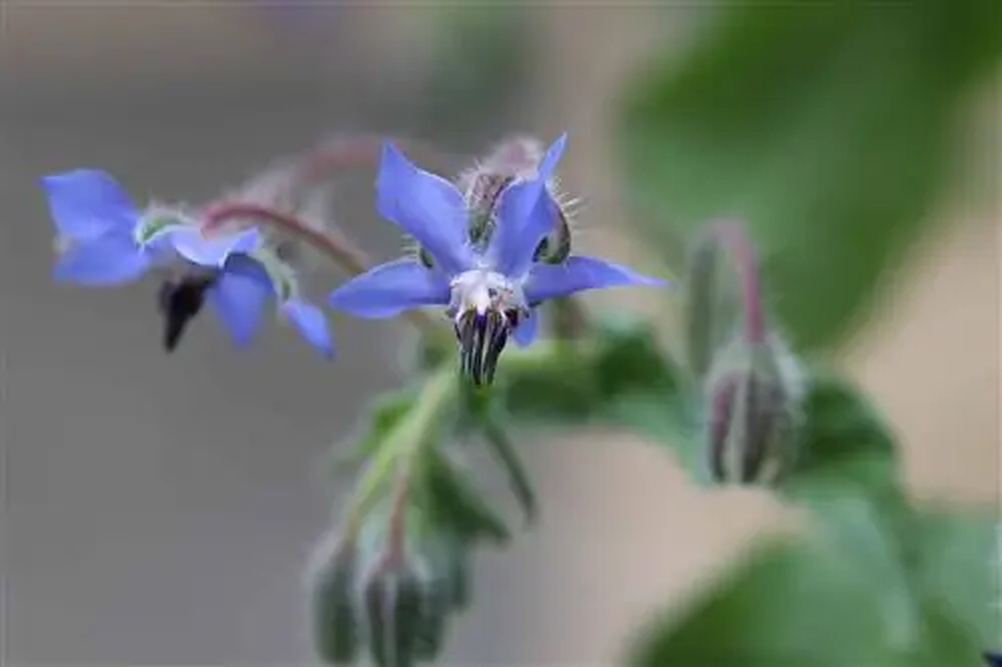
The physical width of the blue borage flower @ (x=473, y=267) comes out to 0.9 inches.
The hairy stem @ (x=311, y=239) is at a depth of 7.7 inches.
